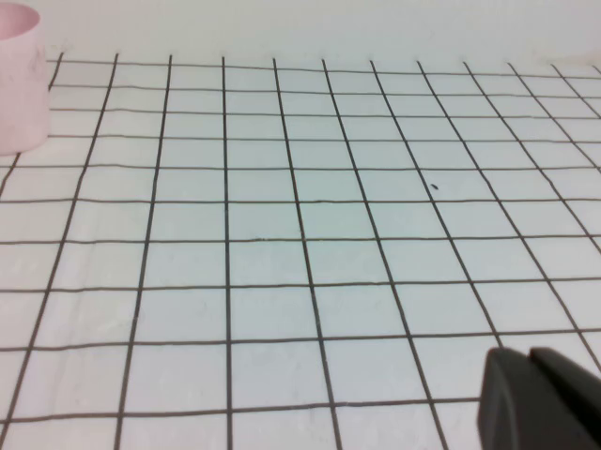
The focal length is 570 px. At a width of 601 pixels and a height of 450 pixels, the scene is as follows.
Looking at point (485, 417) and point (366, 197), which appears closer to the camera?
point (485, 417)

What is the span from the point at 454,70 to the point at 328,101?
157mm

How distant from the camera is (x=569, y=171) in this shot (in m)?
0.48

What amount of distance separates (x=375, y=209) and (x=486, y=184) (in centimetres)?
10.3

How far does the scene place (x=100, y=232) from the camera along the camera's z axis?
1.246ft

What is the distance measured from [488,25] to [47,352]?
0.50 meters

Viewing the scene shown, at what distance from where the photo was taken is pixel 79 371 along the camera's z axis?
0.30 m

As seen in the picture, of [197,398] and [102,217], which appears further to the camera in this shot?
[102,217]

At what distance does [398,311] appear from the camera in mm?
349

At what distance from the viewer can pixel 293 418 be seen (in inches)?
11.44

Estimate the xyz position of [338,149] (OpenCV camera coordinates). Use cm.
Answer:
(3.8, -6.9, 47.5)

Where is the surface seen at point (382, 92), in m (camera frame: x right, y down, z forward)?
(0.086, -0.135, 0.549)

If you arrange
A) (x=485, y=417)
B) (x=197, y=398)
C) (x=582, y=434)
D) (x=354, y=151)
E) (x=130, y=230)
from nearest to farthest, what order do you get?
1. (x=582, y=434)
2. (x=485, y=417)
3. (x=197, y=398)
4. (x=130, y=230)
5. (x=354, y=151)

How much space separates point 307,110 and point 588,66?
1.104 ft

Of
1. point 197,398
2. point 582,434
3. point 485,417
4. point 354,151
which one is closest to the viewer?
point 582,434

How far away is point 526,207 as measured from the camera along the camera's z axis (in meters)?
0.44

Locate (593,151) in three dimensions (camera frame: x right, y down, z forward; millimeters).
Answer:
(266, -71, 506)

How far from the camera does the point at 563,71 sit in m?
0.61

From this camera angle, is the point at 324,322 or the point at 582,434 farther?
the point at 324,322

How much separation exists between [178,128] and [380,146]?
0.561 ft

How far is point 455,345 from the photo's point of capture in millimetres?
335

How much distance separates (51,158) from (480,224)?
32.5cm

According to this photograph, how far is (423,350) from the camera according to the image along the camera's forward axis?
32.9 cm
